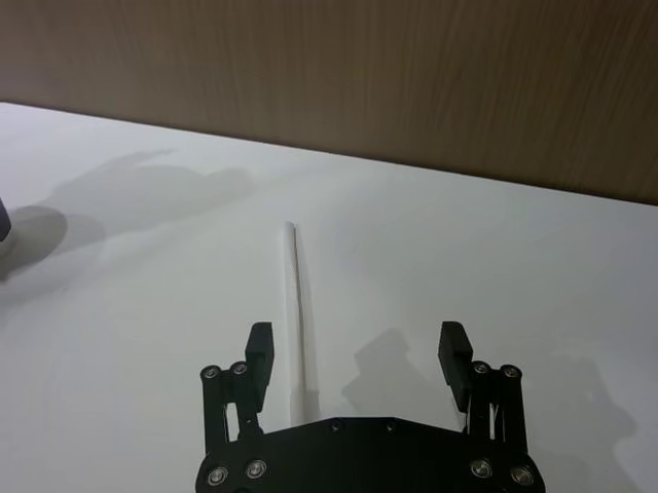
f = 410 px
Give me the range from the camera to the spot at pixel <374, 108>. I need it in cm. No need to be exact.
I'd estimate 36 cm.

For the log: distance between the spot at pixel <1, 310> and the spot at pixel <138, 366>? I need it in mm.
About 106 mm apart.

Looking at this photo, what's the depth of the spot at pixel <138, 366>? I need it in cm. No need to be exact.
I'd say 22 cm.

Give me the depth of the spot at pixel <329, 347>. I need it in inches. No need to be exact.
It's about 9 in away.

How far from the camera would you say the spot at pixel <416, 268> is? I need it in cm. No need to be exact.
28 cm, roughly.

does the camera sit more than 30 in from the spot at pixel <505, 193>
no

